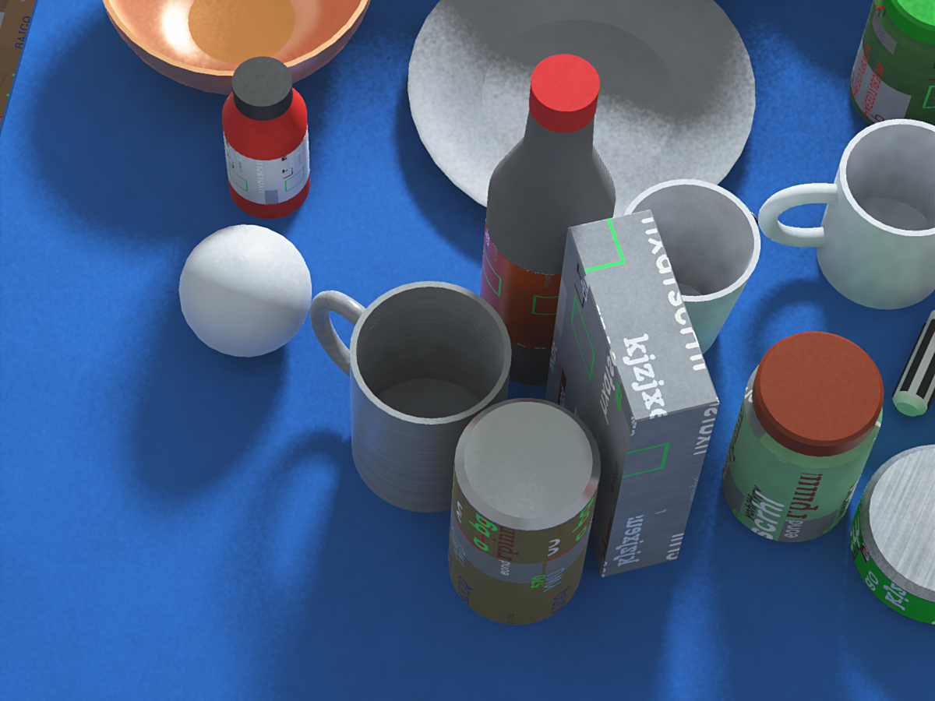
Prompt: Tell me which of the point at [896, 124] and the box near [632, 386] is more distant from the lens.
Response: the point at [896, 124]

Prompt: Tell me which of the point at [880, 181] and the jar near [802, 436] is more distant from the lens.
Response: the point at [880, 181]

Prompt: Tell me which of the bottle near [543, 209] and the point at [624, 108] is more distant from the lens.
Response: the point at [624, 108]

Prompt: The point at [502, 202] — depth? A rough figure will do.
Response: 1.14 metres

